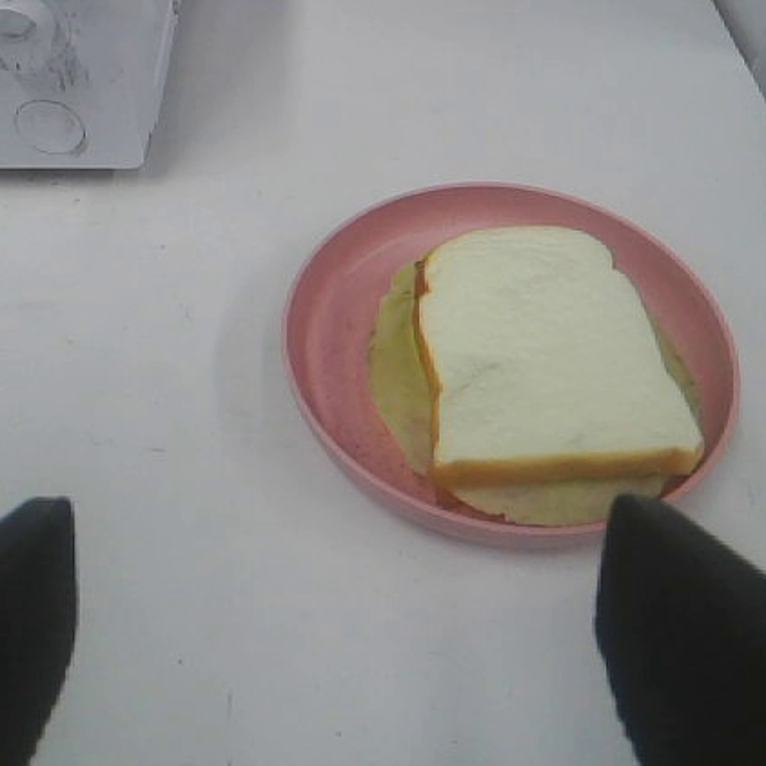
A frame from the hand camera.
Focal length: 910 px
Fingertips to the pink plate near <333, 314>: how far, in cm?
33.1 cm.
Fingertips to the sandwich near <550, 363>: how far, in cm?
27.6 cm.
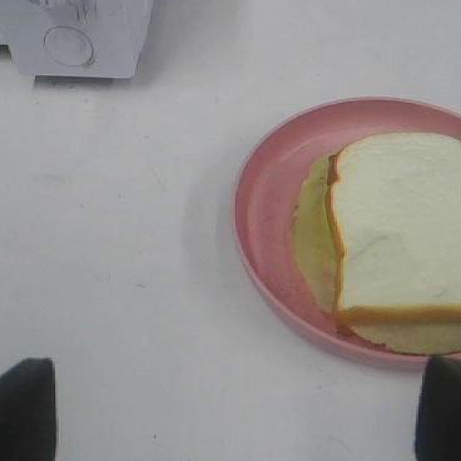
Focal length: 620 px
Fingertips to the white sliced-bread sandwich near <417, 228>: how far, in cm?
27.1 cm.
Fingertips to the round pink plate near <271, 202>: how far, in cm?
31.6 cm.
